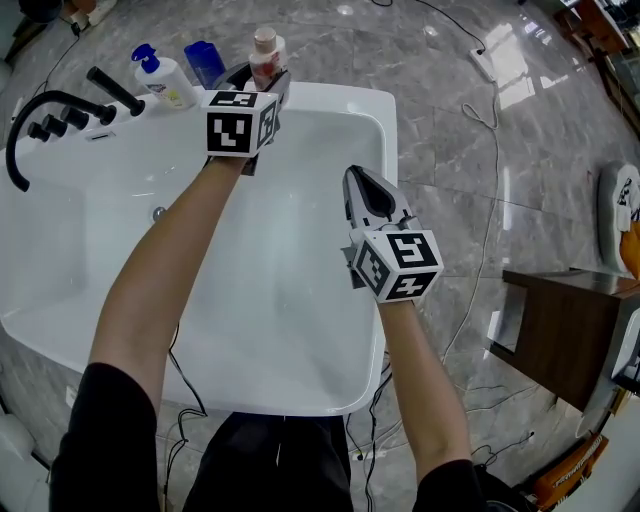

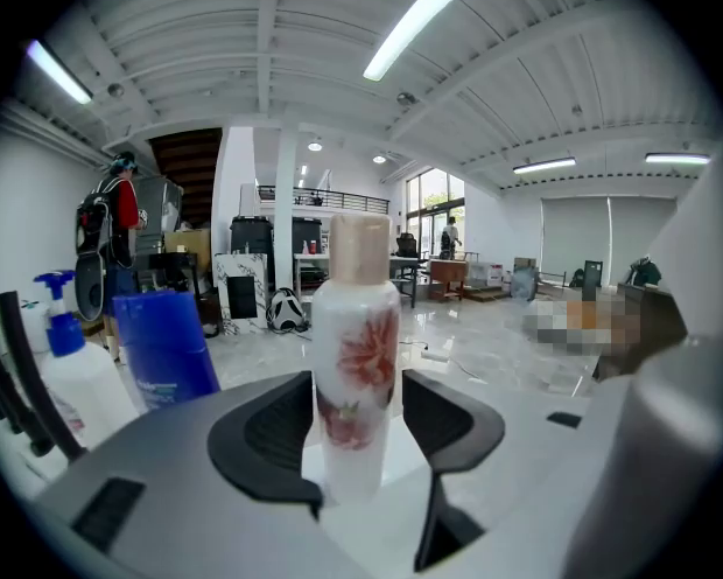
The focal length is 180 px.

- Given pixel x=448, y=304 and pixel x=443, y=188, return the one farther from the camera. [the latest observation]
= pixel x=443, y=188
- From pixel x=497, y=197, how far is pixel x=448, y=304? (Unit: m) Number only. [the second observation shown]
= 3.99
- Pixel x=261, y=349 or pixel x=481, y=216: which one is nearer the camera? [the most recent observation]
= pixel x=261, y=349
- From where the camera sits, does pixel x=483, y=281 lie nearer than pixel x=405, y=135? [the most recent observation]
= nope
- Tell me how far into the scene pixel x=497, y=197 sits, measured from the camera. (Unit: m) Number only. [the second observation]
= 4.07
